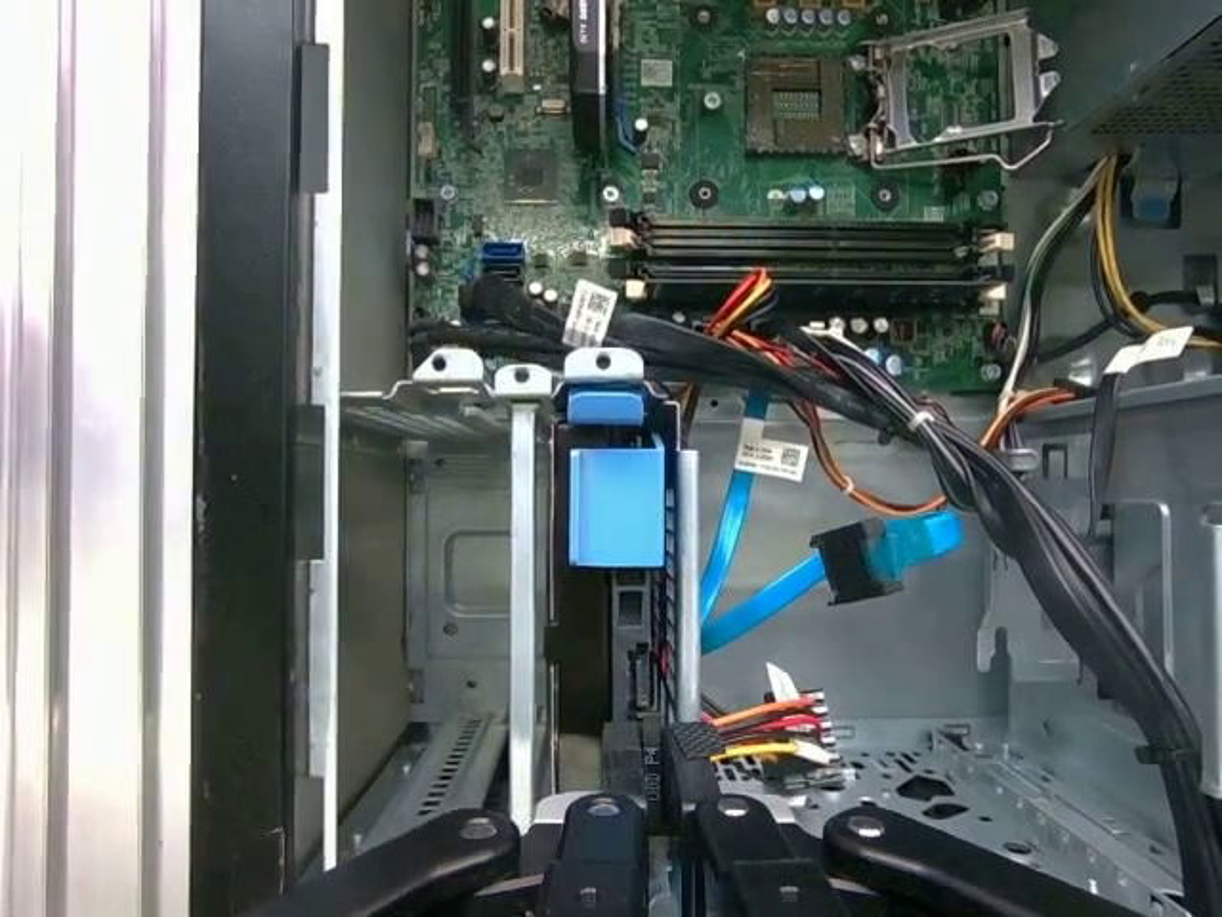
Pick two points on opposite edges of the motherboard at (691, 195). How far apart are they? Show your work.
Physical size: about 24.1 cm
Endpoints: (413, 195), (1001, 195)
Apparent size = 1001 - 413 = 588 px
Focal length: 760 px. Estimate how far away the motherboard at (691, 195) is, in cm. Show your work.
Distance = focal length * physical size / apparent size = 760 * 24.1 / 588 = 31.1 cm
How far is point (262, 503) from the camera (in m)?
0.149
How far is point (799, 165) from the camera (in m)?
0.311
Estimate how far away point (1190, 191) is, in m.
0.323
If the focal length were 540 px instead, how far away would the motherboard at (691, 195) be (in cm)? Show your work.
Distance = focal length * physical size / apparent size = 540 * 24.1 / 588 = 22.1 cm
